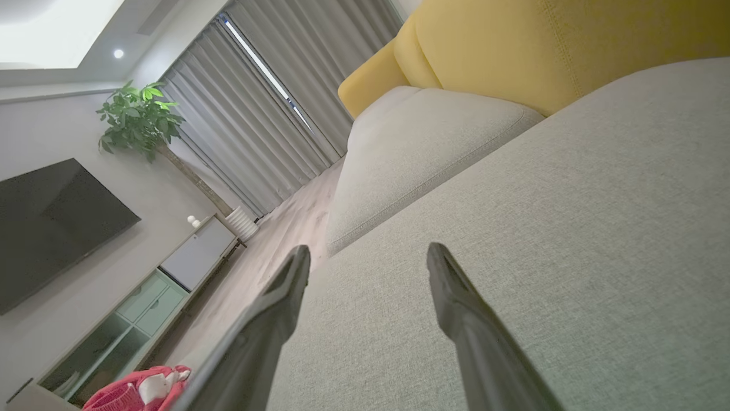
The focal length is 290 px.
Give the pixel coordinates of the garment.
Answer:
[135,394]

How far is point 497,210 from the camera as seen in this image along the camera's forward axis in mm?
302

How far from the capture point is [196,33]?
3.20 metres

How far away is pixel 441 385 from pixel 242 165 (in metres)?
4.07

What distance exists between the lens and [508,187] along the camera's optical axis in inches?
12.79

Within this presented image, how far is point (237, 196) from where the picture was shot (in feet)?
13.14

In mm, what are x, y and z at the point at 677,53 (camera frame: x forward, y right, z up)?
(460, 507, 248)

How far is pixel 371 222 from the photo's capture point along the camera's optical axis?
2.153 ft

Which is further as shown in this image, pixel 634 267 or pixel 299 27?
pixel 299 27

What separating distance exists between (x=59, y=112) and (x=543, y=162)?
3765 mm

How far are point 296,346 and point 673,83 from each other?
0.51 meters

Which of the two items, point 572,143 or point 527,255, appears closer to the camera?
point 527,255

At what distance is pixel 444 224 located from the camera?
13.54 inches

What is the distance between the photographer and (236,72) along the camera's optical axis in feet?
11.32

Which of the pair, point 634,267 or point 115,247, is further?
point 115,247

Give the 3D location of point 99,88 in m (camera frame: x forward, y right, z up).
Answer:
(3.004, -2.762, 1.224)

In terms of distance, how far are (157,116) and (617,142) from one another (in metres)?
3.58

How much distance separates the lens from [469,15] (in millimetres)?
706
